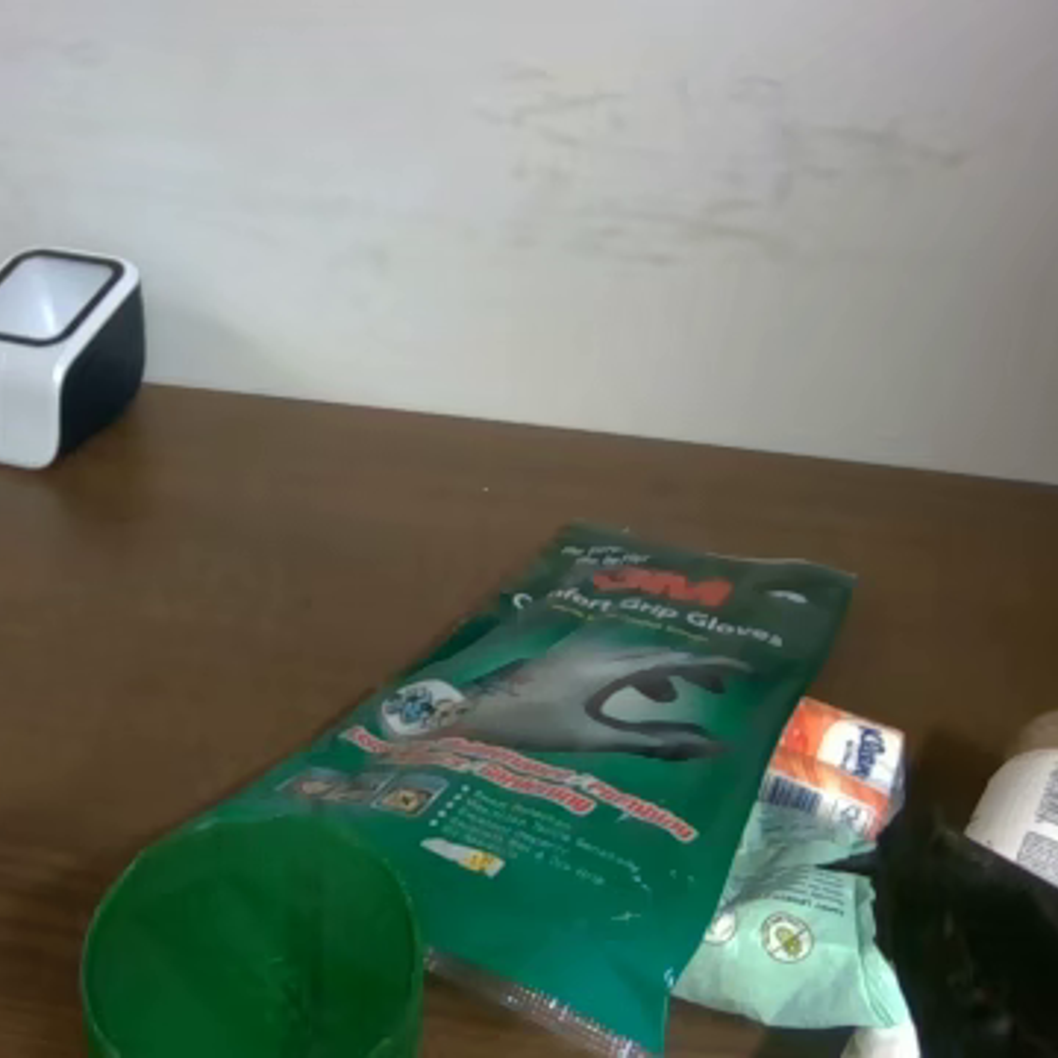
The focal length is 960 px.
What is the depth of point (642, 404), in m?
0.60
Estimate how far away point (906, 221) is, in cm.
52.4
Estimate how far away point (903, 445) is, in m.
0.59
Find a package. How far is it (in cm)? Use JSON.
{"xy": [545, 768], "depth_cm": 28.2}
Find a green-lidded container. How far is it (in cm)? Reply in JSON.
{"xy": [251, 959], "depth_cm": 18.4}
